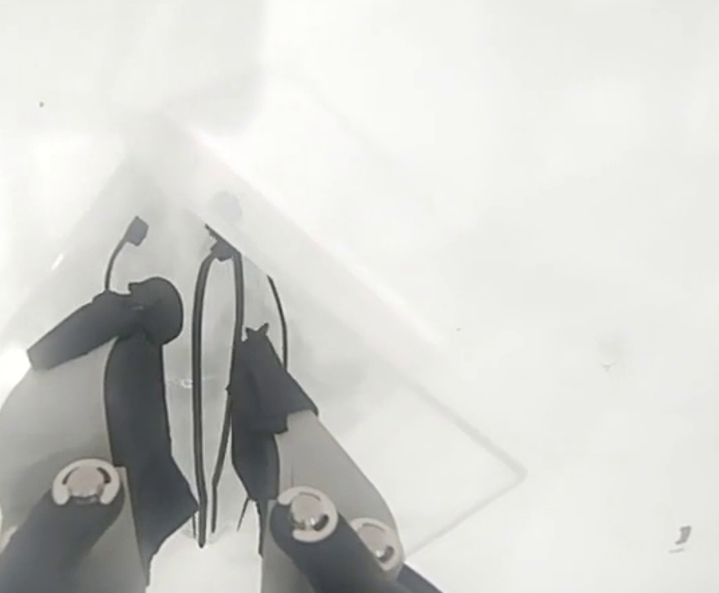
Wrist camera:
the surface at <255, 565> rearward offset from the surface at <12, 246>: 5.9 cm.
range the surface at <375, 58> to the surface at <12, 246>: 8.5 cm.
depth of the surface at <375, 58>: 12.6 cm.
